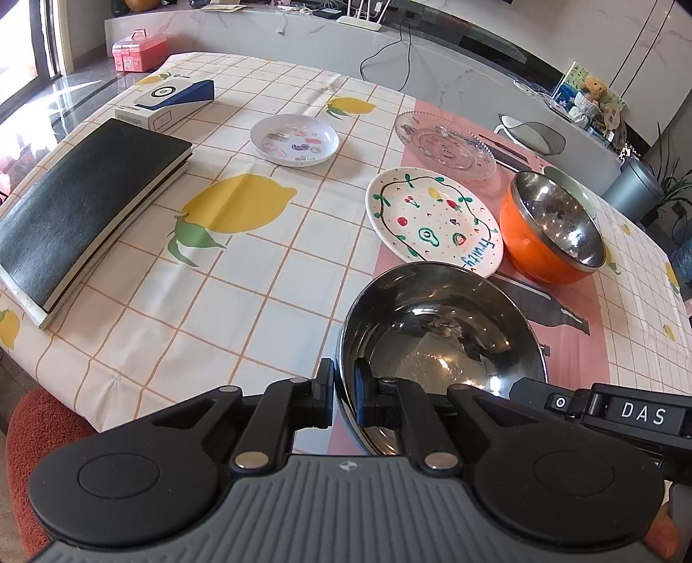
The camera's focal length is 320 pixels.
In this picture, how far from the camera is the spot at pixel (489, 87)? Report lengths in mm. Roughly is fine. Reply in plain English. -> The distance between the lens and the spot at pixel (489, 87) is 1125 mm.
Give a pixel on a black book, and its distance along the optical axis in mm. -> (82, 217), 194 mm
Give a pixel on a small white plate, and its distance along the optical axis in mm. -> (294, 139), 325 mm
